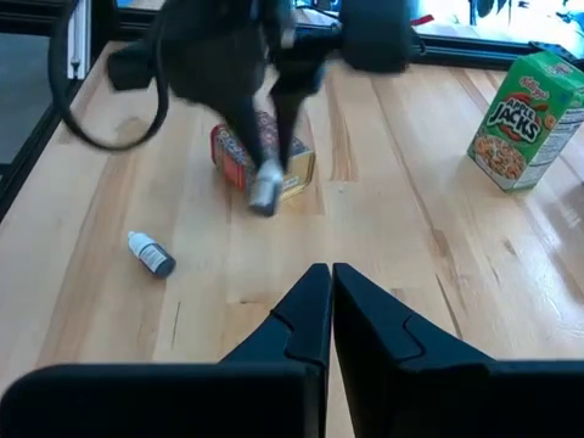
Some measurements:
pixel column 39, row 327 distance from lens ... 0.27 m.
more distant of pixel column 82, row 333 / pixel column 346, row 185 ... Pixel column 346, row 185.
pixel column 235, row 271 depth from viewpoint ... 0.32 m.
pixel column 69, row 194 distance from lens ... 0.36 m.
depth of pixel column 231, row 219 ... 0.35 m.
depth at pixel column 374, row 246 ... 0.35 m.
